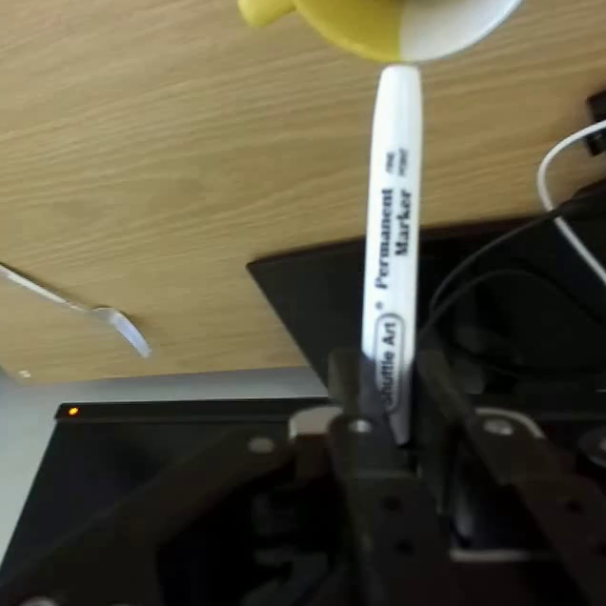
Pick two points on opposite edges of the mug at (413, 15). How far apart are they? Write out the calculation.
Real span ≈ 11.8 cm
Edge pixels: (242, 15), (507, 15)
Span in the image = 507 − 242 = 265 px
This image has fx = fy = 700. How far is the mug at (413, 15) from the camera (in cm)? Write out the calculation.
Depth = focal length × real span / span in the image = 700 × 11.8 / 265 = 31.2 cm
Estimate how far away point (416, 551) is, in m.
0.09
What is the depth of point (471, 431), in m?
0.13
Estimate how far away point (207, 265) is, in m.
0.62
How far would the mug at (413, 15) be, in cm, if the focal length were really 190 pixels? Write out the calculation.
Depth = focal length × real span / span in the image = 190 × 11.8 / 265 = 8.5 cm
